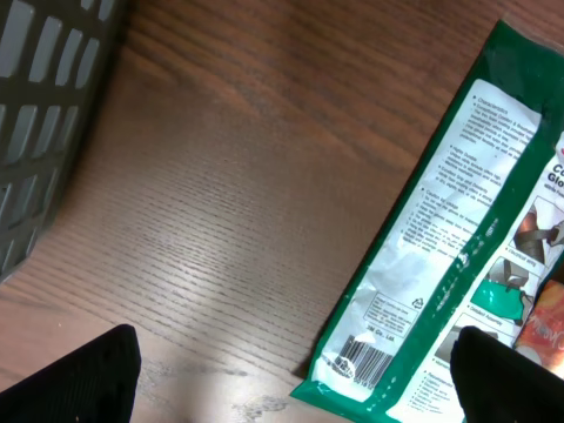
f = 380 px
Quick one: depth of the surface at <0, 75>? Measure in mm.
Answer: About 132 millimeters.
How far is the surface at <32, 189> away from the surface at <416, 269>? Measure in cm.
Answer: Approximately 23.7 centimeters.
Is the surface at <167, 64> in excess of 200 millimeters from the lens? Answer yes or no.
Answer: Yes
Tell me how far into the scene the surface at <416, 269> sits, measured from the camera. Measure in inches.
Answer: Its depth is about 10.5 inches.
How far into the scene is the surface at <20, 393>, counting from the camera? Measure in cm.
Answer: 6.3 centimeters from the camera.
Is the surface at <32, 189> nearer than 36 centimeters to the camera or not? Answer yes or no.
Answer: Yes
